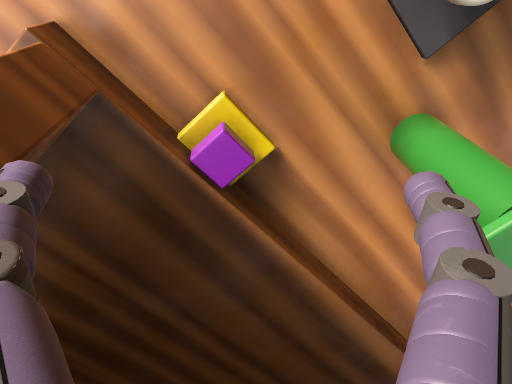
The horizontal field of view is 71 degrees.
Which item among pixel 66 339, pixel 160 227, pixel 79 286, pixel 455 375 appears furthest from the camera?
pixel 66 339

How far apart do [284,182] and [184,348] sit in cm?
19.8

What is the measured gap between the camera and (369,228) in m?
0.35

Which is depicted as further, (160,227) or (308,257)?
(308,257)

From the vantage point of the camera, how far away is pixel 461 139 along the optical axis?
0.24 metres

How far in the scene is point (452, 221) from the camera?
0.11m

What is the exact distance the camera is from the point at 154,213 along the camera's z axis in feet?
0.90

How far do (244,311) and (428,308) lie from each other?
0.910 ft

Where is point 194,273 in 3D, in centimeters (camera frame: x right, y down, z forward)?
(-5.3, 7.1, 30.9)

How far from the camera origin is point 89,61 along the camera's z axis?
0.785ft

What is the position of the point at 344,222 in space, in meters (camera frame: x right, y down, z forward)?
(0.085, 0.029, 0.343)

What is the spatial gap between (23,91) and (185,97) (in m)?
0.12

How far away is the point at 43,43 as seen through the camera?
208 millimetres

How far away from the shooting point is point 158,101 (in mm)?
271

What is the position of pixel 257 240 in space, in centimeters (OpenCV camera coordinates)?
(0.1, 4.0, 29.6)

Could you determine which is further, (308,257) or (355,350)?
(355,350)

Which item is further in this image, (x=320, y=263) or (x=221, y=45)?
(x=320, y=263)

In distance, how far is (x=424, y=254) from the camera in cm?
10.4

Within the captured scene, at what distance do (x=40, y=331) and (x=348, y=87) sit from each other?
26.0cm

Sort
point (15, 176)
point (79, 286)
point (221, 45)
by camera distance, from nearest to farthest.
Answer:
point (15, 176), point (221, 45), point (79, 286)

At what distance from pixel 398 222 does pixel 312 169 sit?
0.11 meters

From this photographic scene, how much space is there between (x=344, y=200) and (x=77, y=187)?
8.79 inches

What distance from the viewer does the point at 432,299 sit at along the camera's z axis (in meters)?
0.08
